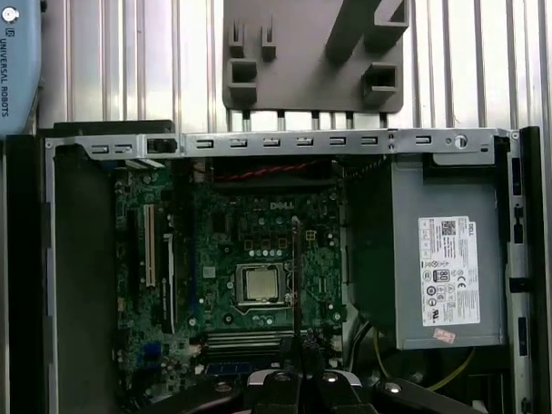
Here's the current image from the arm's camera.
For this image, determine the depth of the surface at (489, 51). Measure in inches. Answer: 16.8
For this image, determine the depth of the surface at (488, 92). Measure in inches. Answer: 16.7
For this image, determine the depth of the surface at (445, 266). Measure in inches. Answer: 10.1
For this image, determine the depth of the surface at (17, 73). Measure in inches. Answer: 14.3
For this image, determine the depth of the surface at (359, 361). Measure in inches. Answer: 15.8
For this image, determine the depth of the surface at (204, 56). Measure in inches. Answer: 16.3
